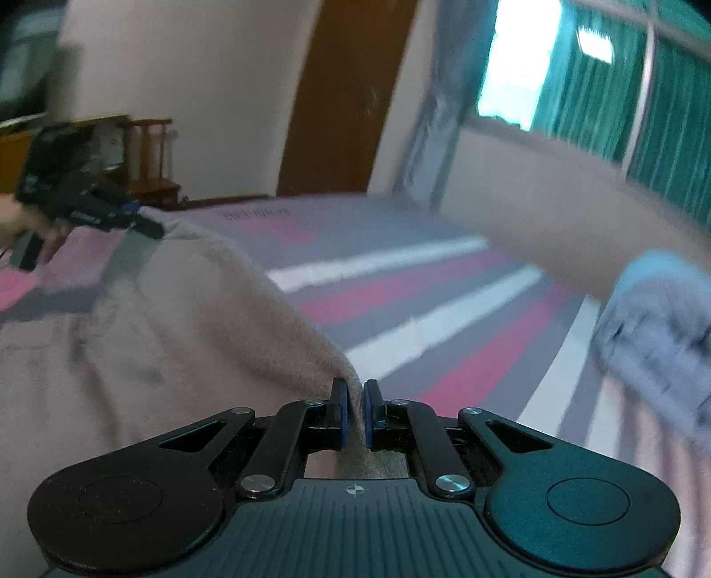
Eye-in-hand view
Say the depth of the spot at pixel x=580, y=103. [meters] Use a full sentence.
From the viewpoint of this photo, the spot at pixel x=580, y=103 is 1.77 m away.
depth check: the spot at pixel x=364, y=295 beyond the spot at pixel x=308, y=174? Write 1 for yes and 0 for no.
0
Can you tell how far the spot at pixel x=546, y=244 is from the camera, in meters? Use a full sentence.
In this image, the depth of the spot at pixel x=546, y=244 is roughly 1.19 m.
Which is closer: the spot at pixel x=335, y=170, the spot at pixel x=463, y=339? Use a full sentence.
Out of the spot at pixel x=335, y=170 and the spot at pixel x=463, y=339, closest to the camera is the spot at pixel x=463, y=339.
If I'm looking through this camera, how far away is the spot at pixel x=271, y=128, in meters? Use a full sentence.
Seen from the camera, the spot at pixel x=271, y=128 lies at a depth of 1.94 m.
